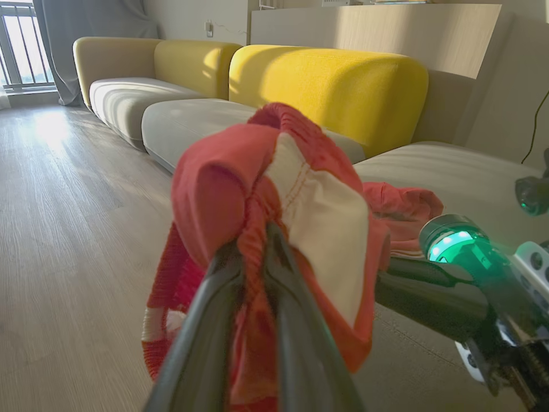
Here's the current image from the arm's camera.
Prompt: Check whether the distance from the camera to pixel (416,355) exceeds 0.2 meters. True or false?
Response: True.

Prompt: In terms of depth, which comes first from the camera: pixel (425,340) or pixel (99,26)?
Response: Pixel (425,340).

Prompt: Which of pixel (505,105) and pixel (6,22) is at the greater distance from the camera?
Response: Pixel (6,22).

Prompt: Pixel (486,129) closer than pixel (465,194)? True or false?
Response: False.

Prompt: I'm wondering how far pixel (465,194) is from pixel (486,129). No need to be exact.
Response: About 0.9 meters.

